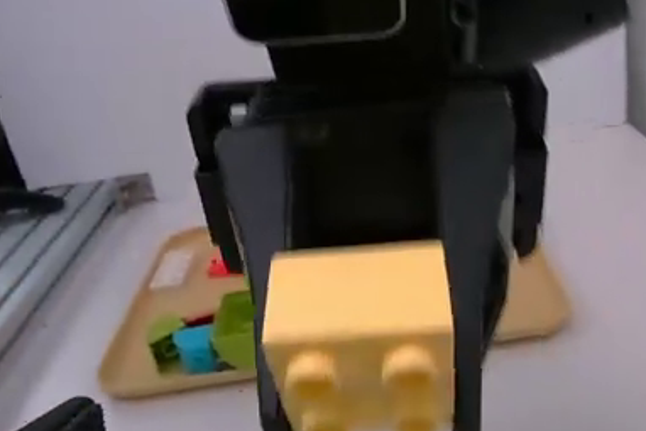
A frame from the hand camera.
Q: Do you know how wide the light yellow block is? No need to be exact.
A: 3 cm
Q: Tell me the distance between the camera and the light yellow block. No need to be exact.
A: 11 cm
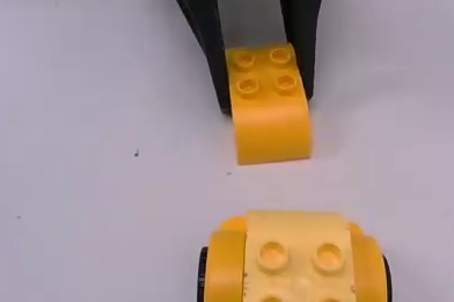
Q: Do you know how wide the yellow block located at (268, 93) is? No need to be exact.
A: 3 cm
Q: Tell me the distance between the camera and the yellow block located at (268, 93). No need to be exact.
A: 19 cm
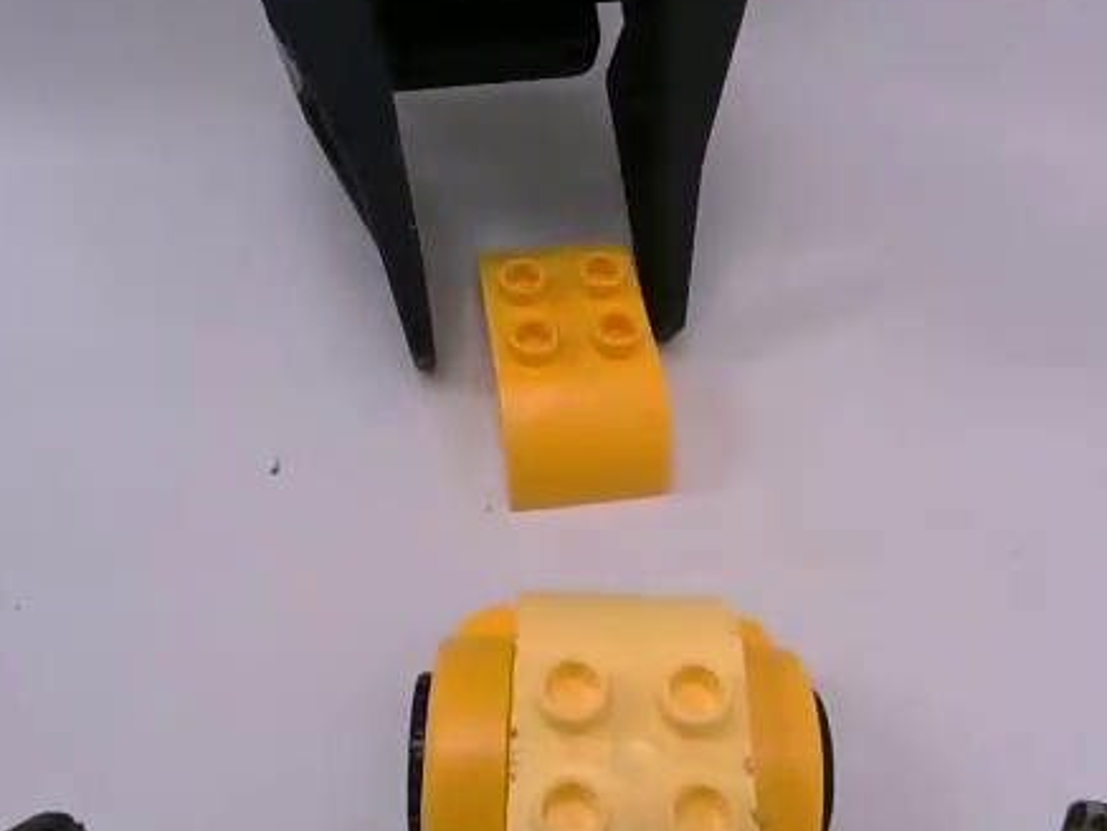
Q: Tell me the distance between the camera and the yellow block located at (586, 414). No need to be exact.
A: 19 cm
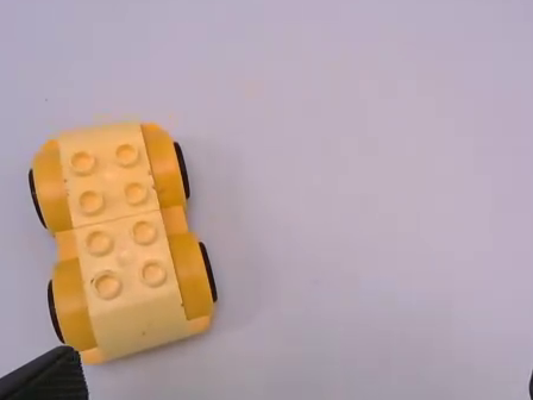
Q: Tell me the distance between the camera and the light yellow block located at (105, 161). No need to be exact.
A: 18 cm
